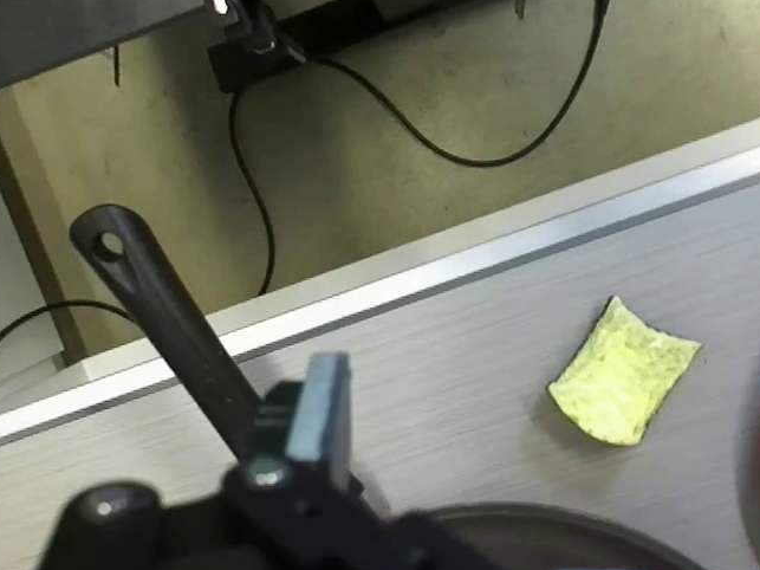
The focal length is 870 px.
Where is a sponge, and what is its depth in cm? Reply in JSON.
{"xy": [624, 374], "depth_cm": 44.1}
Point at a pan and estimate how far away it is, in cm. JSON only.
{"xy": [553, 539], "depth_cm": 46.3}
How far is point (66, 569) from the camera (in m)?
0.097
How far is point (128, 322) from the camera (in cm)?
144.9
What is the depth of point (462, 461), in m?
0.467
